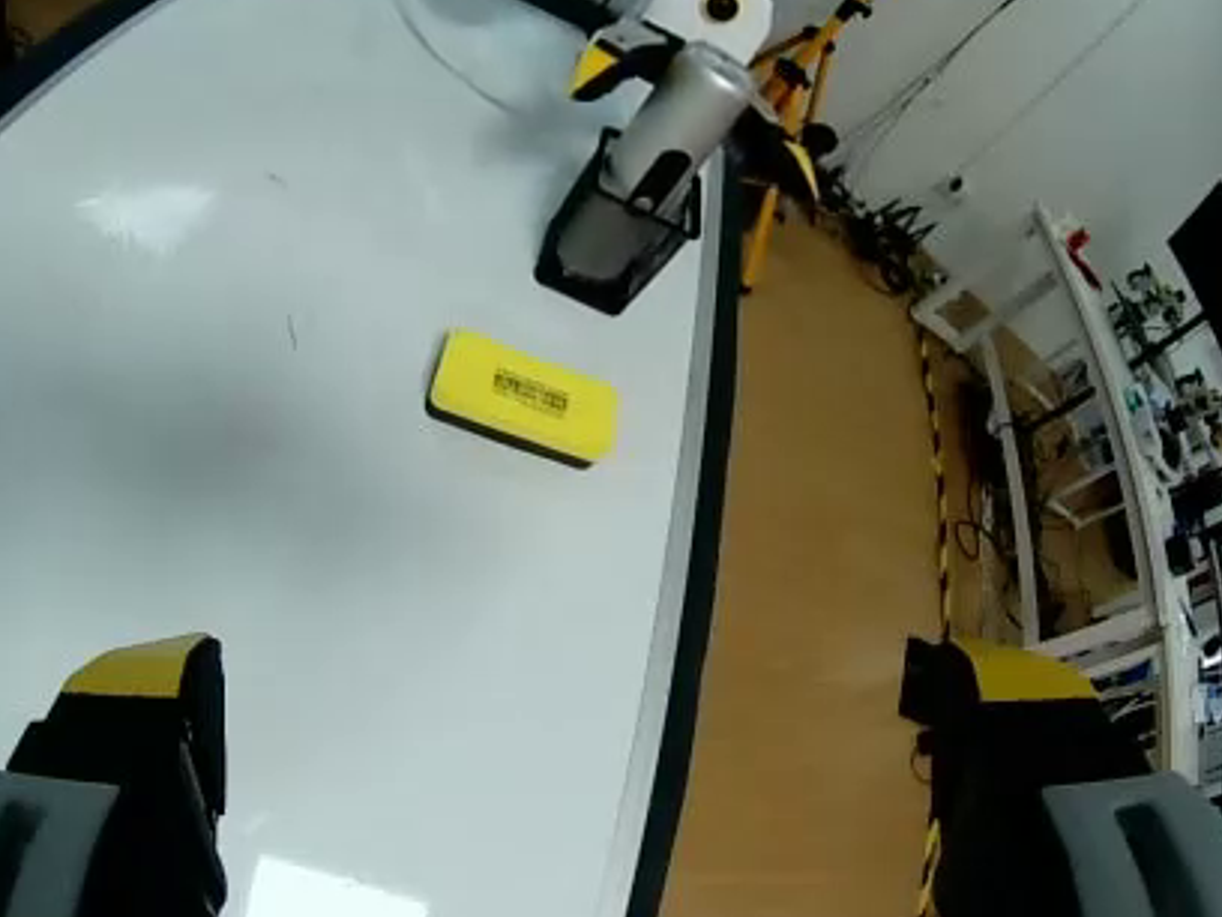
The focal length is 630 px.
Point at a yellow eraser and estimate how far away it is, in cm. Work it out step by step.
Pixel: (492, 391)
Edges: (438, 368), (612, 434)
Apparent span = sqrt((612 - 438)^2 + (434 - 368)^2) = 186 px
Actual span ≈ 10.8 cm
Distance = focal length * actual span / apparent span = 630 * 10.8 / 186 = 36.6 cm
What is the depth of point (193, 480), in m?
0.27
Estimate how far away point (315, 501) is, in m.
0.30
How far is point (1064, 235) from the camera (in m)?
1.75
